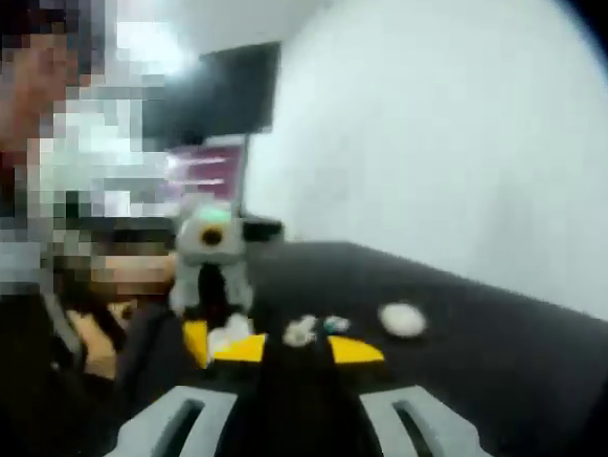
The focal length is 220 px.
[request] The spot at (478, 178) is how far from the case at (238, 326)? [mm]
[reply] 610 mm
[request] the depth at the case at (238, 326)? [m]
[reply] 0.180 m
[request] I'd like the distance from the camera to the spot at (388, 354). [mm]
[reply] 200 mm
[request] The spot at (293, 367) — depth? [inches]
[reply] 7.2 in
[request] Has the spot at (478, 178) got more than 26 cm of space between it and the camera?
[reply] yes
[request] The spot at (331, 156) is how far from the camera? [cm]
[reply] 100.1 cm
